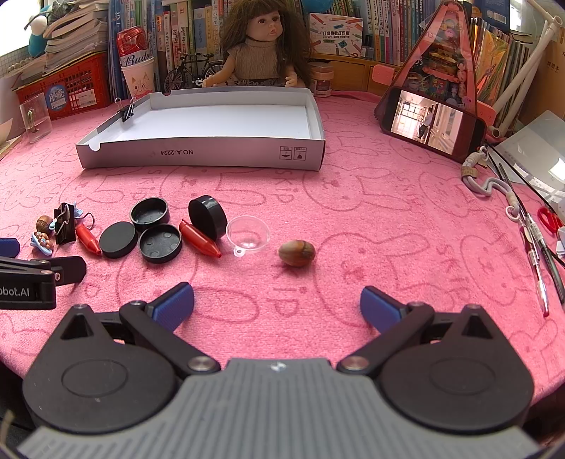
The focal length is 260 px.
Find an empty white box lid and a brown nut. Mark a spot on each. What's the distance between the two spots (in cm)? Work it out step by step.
Empty white box lid: pixel (198, 159), depth ≈ 26.1 cm
Brown nut: pixel (297, 252), depth ≈ 16.9 cm
Gap across the image ≈ 13.0 cm
Depth gap = 26.1 - 16.9 = 9.2 cm
Distance = √(gap across the image² + depth gap²) = √(13.0² + 9.2²) = 15.9 cm
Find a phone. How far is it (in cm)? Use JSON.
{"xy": [433, 124], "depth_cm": 32.8}
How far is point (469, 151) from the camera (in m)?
0.309
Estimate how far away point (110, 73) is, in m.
0.476
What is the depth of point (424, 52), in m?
0.292
